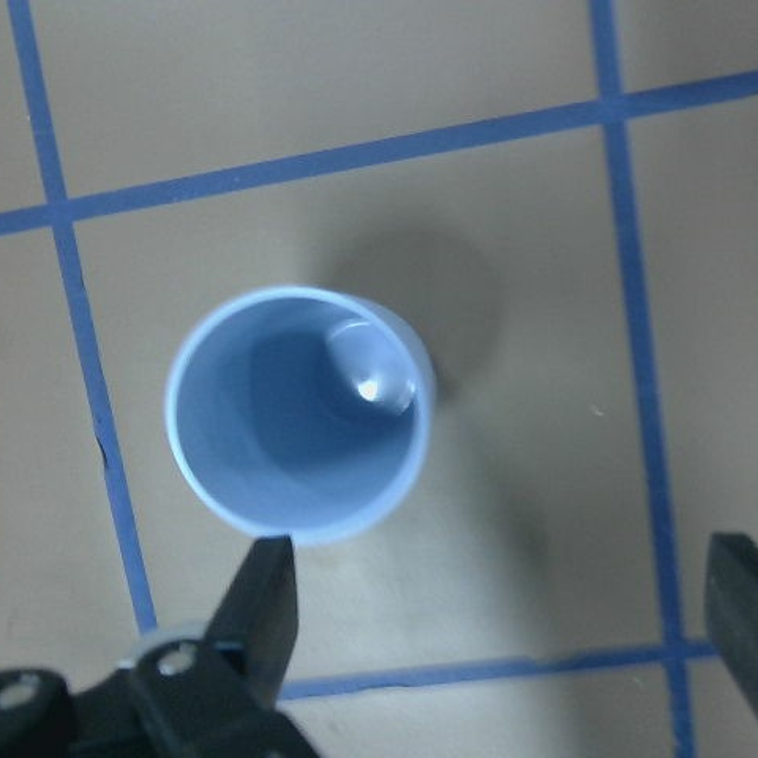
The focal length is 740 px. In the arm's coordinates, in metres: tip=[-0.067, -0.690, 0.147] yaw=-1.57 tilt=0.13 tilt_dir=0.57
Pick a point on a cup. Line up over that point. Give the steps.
Cup: at (299, 398)
Where the gripper would land: (509, 432)
Gap right in the picture ~ -0.087 m
Gap up in the picture ~ 0.017 m
Picture right, in the arm's axes = (cos(yaw), sin(yaw)) = (cos(-1.57), sin(-1.57)) = (0.001, -1.000)
Picture up, in the arm's axes = (-sin(yaw), cos(yaw)) = (1.000, 0.001)
Move = gap right * picture right + gap up * picture up = -0.087 * (0.001, -1.000) + 0.017 * (1.000, 0.001) = (0.017, 0.087) m
Goal = tip + move = (-0.067, -0.690) + (0.017, 0.087) = (-0.050, -0.603) m
Distance to move = sqrt(0.017**2 + 0.087**2) = 0.089 m
Lined up before moving (within 0.02 m)? 0.089 >= 0.02, so no
